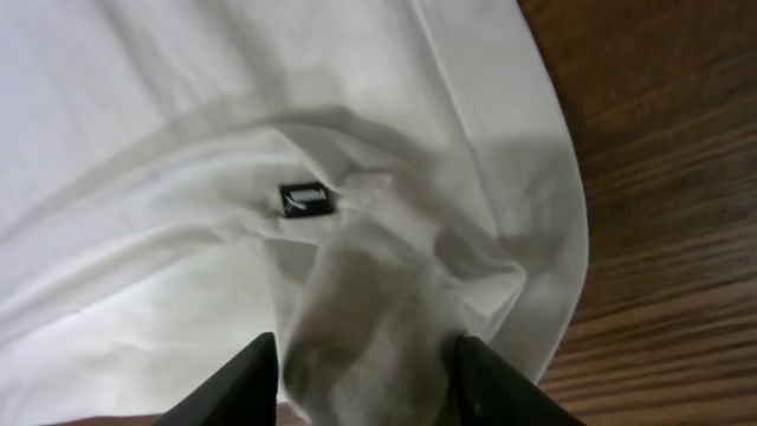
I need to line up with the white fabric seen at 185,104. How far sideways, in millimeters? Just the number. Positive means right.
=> -70
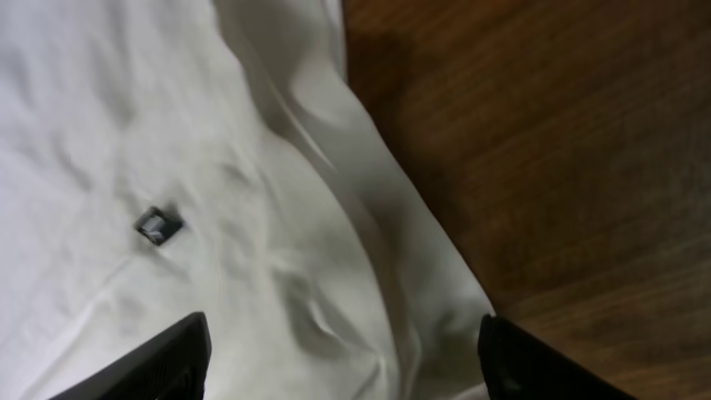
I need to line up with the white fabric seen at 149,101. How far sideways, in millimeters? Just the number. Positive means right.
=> -79
